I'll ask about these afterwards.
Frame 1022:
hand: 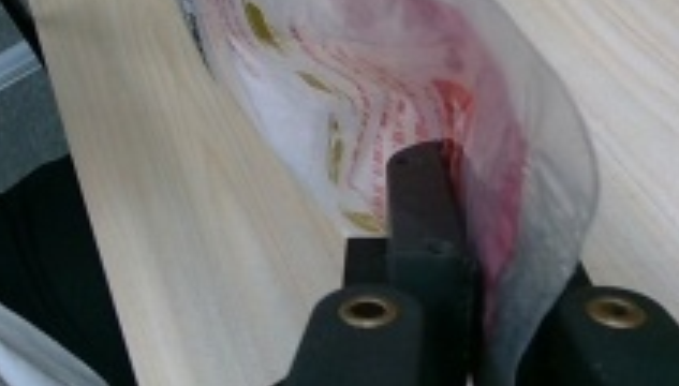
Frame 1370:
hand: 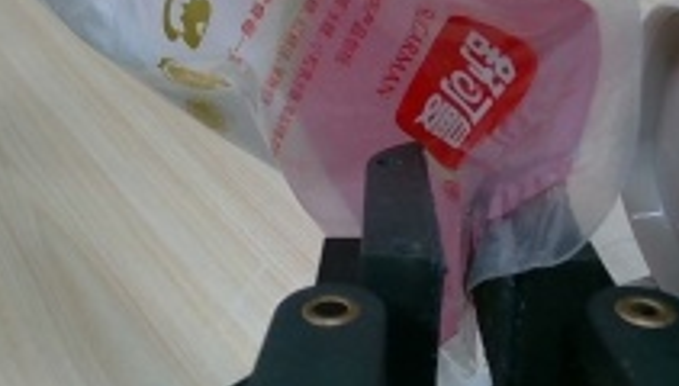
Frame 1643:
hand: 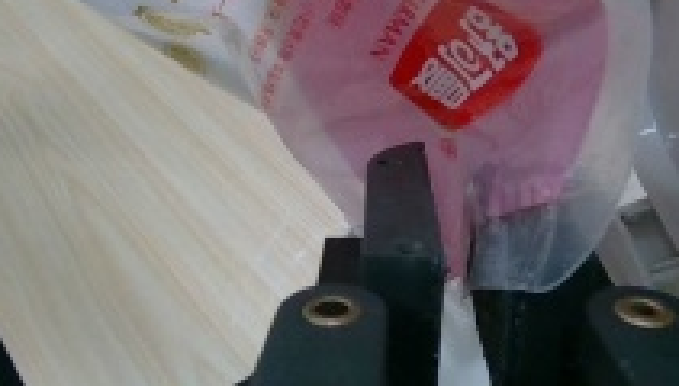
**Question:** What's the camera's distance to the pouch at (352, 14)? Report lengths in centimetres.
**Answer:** 10.6

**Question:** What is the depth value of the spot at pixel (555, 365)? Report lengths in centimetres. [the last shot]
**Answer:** 7.9

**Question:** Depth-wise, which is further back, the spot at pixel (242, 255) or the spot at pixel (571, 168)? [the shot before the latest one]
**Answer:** spot at pixel (242, 255)

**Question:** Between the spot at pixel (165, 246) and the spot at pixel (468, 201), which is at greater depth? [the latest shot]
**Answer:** spot at pixel (165, 246)

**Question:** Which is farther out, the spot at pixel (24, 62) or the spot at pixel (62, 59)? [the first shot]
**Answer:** spot at pixel (24, 62)

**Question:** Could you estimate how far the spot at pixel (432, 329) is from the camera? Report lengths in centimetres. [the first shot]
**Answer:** 8.1

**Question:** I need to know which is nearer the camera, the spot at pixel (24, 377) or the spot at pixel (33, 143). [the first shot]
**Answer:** spot at pixel (24, 377)

